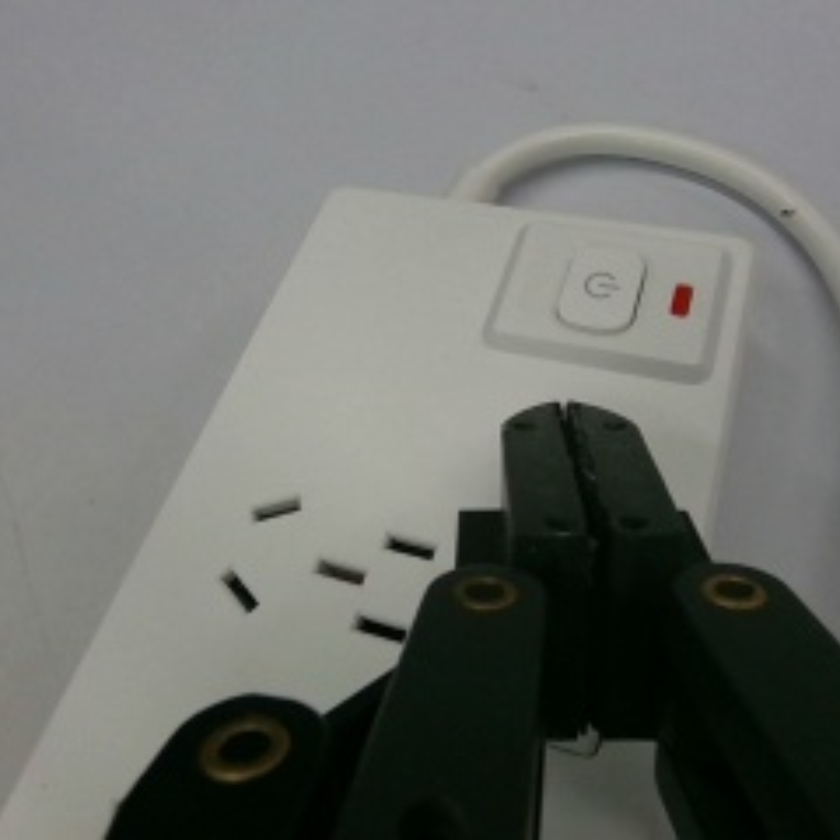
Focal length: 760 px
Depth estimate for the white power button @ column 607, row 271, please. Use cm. Approx. 13.2 centimetres.
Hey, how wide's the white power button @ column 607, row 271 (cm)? Approx. 1.3 centimetres.
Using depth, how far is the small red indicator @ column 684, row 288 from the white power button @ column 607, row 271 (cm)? Approx. 1.3 centimetres.
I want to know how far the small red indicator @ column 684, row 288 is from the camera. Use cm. Approx. 12.9 centimetres.
